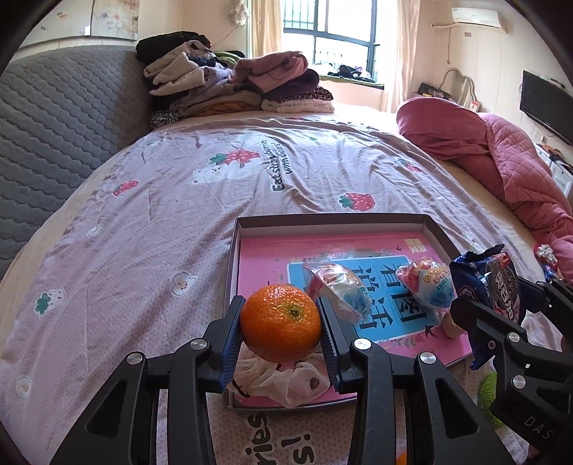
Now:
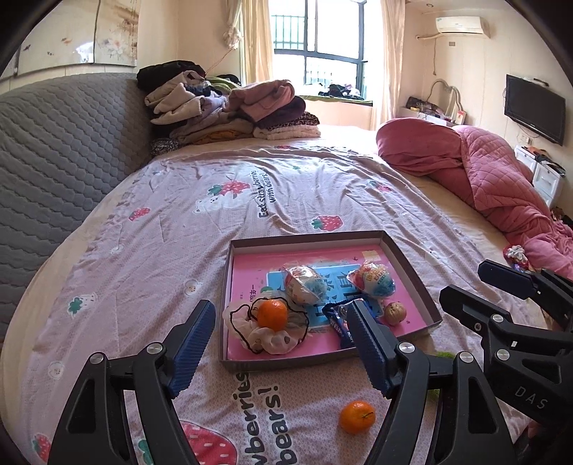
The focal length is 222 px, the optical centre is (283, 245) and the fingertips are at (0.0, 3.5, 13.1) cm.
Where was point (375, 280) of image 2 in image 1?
[434, 283]
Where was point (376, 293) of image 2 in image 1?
[432, 301]
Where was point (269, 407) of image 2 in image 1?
[298, 463]
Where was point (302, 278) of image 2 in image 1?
[338, 286]
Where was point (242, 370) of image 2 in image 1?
[257, 411]
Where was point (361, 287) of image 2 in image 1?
[413, 289]
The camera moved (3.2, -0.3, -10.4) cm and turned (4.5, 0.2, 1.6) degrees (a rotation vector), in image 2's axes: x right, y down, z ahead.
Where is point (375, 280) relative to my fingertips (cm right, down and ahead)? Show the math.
Same point in image 1: (434, 283)
Lens distortion: too large to triangulate
Estimated depth: about 29.2 cm
Right of the camera: about 13.0 cm
Down from the camera: about 5.0 cm
Offset = (right, down, depth) - fingertips = (13.0, 5.0, 29.2) - (0.0, 3.5, 13.1) = (13.0, 1.5, 16.1) cm
Between the fingers? no
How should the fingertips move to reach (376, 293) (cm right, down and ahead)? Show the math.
Same point in image 1: (432, 301)
Lens distortion: too large to triangulate
Estimated depth: about 29.0 cm
Right of the camera: about 13.3 cm
Down from the camera: about 6.8 cm
Offset = (right, down, depth) - fingertips = (13.3, 6.8, 29.0) - (0.0, 3.5, 13.1) = (13.3, 3.3, 15.9) cm
Between the fingers? no
